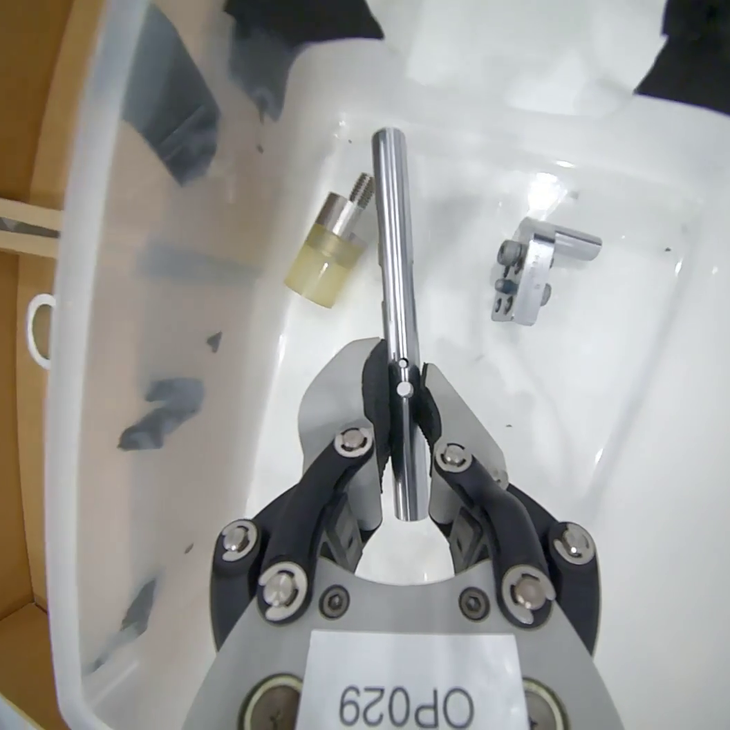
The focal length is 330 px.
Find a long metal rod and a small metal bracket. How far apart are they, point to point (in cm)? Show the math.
Long metal rod: at (388, 143), depth ~ 11.3 cm
Small metal bracket: at (527, 257), depth ~ 12.4 cm
Gap in the image plane ~ 6.3 cm
Depth gap = 12.4 - 11.3 = 1.1 cm
Straight-line distance = sqrt(gap in the image plane**2 + depth gap**2) = sqrt(6.3**2 + 1.1**2) = 6.4 cm
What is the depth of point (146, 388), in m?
0.115
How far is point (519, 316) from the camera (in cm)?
12.6
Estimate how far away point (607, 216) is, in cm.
13.9
